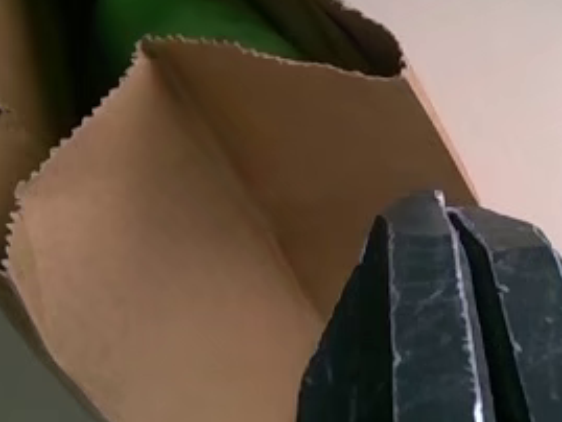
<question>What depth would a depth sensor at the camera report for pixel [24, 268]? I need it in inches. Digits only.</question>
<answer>5.2</answer>
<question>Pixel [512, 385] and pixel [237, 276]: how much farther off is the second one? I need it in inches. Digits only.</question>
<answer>4.6</answer>
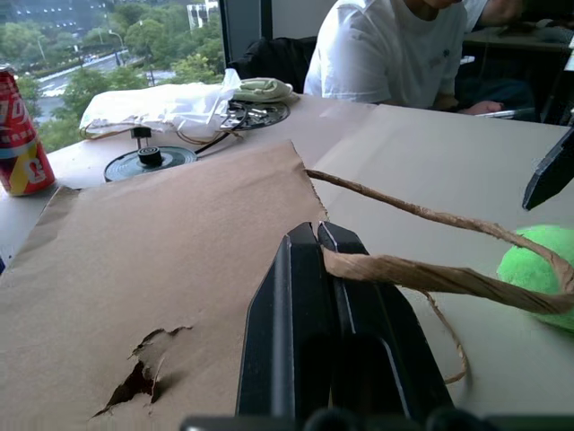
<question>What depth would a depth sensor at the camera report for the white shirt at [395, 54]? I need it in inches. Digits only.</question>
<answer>33.2</answer>
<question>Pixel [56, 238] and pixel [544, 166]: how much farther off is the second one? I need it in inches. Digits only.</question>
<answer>1.3</answer>
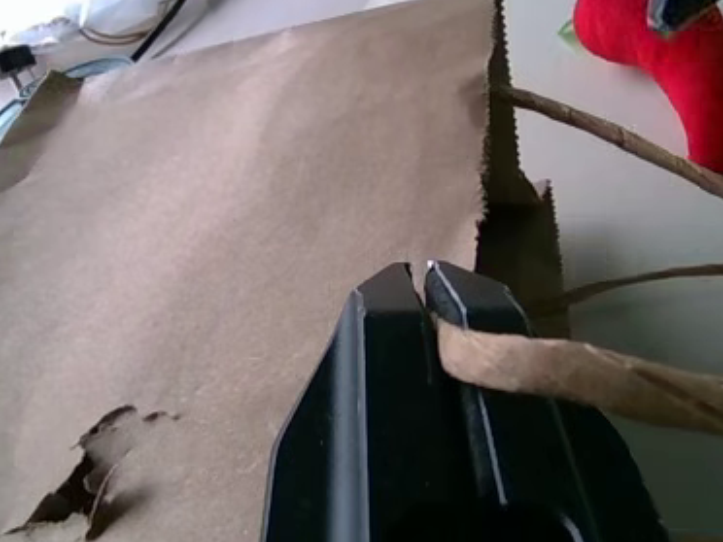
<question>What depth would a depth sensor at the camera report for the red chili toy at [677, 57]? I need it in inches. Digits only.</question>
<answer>10.2</answer>
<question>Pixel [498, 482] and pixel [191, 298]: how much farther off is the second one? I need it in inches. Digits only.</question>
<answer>3.6</answer>
